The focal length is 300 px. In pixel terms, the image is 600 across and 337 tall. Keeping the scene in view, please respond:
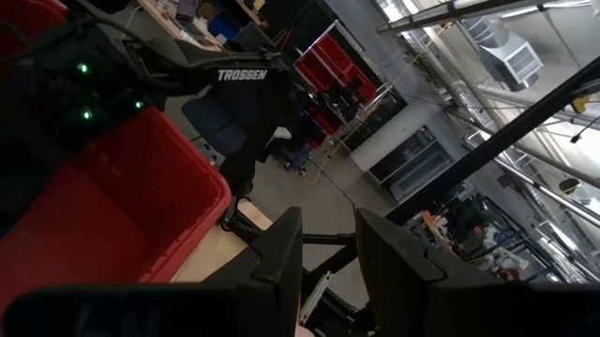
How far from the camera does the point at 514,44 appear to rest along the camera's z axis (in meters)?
3.27

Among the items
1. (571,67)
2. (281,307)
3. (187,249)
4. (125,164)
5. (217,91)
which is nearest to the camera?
(281,307)

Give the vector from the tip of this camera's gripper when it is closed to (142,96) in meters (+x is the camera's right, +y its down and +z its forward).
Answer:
(-0.220, -0.117, 0.289)

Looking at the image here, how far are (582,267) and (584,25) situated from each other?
4.11 meters

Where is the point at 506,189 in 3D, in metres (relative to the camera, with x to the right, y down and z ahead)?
(3.631, 0.325, 5.333)

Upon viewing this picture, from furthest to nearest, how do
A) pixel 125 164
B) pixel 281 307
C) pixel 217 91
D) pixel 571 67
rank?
pixel 571 67 → pixel 217 91 → pixel 125 164 → pixel 281 307

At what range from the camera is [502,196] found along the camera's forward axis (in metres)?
5.38

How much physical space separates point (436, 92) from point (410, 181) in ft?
5.43

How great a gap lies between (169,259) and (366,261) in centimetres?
32.4

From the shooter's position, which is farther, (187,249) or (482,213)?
(482,213)

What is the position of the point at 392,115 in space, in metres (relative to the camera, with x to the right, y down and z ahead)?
(1.611, -0.994, 5.404)

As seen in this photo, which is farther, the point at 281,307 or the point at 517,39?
the point at 517,39

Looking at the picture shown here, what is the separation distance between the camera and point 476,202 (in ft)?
18.23

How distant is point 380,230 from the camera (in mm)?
84

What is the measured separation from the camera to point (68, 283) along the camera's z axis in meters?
0.43

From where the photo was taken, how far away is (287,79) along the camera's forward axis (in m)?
0.57

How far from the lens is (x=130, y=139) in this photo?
0.54 meters

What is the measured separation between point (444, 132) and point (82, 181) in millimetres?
5659

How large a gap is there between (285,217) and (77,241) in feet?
1.75

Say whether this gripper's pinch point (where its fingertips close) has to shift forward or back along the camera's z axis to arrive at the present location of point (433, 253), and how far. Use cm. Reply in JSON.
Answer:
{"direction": "back", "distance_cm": 4.0}

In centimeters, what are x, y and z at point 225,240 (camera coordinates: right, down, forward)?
(-19.7, 17.7, 78.0)

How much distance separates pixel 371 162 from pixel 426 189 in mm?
5062

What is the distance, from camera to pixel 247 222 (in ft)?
2.89

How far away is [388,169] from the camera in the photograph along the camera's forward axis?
225.32 inches

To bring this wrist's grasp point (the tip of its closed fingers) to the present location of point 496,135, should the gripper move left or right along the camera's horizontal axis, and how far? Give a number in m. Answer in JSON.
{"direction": "right", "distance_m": 0.444}

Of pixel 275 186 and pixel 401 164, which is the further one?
pixel 401 164

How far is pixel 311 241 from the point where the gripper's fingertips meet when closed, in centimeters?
73.2
